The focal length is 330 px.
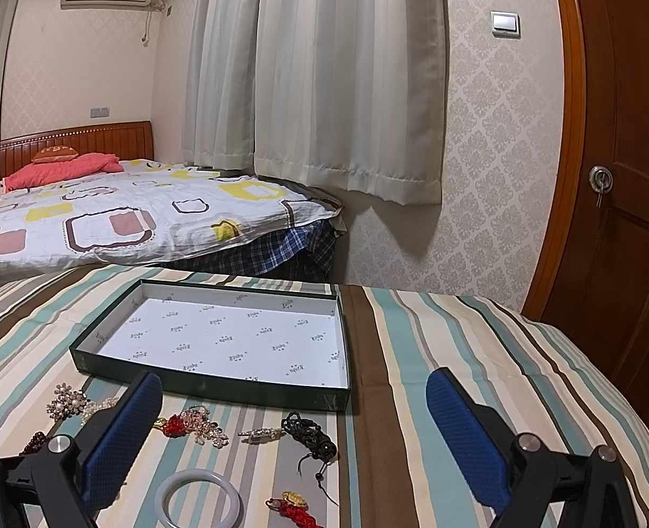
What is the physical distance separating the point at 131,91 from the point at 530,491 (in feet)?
10.47

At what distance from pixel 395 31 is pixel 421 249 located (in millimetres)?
693

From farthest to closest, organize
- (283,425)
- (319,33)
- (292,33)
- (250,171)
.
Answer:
(250,171), (292,33), (319,33), (283,425)

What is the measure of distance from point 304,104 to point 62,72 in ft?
7.67

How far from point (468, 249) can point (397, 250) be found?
0.842ft

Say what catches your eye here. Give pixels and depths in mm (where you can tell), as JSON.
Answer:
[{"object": "green tray", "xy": [217, 387], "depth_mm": 307}, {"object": "white bangle", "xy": [198, 504]}]

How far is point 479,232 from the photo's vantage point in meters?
0.89

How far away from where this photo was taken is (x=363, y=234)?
3.884 ft

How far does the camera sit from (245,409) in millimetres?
312

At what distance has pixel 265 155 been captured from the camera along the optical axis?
4.364ft

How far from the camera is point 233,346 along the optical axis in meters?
0.41

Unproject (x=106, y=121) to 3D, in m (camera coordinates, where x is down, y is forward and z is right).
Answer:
(-1.262, 2.154, -1.812)

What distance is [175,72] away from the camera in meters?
2.04

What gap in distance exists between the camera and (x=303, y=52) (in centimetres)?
102.3

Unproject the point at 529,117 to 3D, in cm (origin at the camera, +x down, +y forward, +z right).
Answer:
(-40.2, 70.0, 56.6)

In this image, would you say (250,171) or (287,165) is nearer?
(287,165)

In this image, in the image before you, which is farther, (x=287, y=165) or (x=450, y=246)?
(x=287, y=165)

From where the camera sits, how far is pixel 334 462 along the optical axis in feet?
0.86
